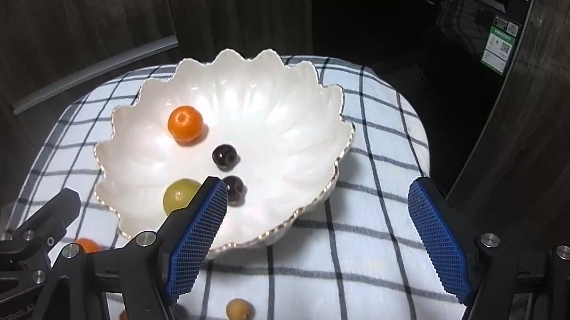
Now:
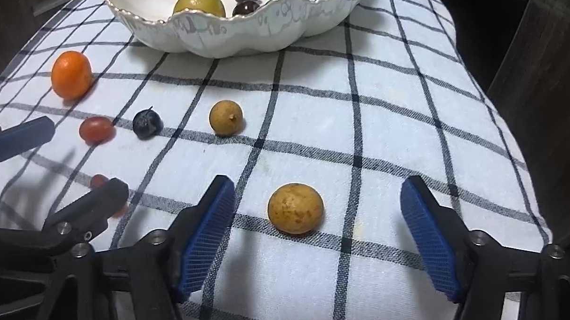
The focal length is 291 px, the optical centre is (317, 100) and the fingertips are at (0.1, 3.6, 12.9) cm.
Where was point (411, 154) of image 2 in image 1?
out of view
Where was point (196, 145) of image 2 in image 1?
out of view
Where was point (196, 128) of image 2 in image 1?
[216, 315]
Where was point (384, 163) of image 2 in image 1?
out of view
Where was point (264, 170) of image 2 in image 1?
out of view
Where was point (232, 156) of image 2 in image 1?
out of view
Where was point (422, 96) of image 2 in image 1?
[395, 263]
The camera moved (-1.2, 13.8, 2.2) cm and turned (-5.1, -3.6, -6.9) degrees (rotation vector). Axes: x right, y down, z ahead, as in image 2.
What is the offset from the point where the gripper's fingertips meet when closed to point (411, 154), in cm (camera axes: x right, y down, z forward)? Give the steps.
In image 1: out of view, so can't triangulate
Depth ≈ 17.3 cm
Right of the camera ≈ 5.9 cm
Down from the camera ≈ 3.4 cm
From the fingertips = (right, down, depth) - fingertips = (5.9, 3.4, 17.3) - (0.1, 3.6, 12.9) = (5.8, -0.2, 4.4) cm
Between the fingers? no
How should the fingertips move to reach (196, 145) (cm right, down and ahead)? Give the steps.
In image 1: out of view, so can't triangulate
Depth ≈ 17.6 cm
Right of the camera ≈ -7.9 cm
Down from the camera ≈ 2.9 cm
From the fingertips = (right, down, depth) - fingertips = (-7.9, 2.9, 17.6) - (0.1, 3.6, 12.9) = (-8.0, -0.7, 4.7) cm
Between the fingers? no
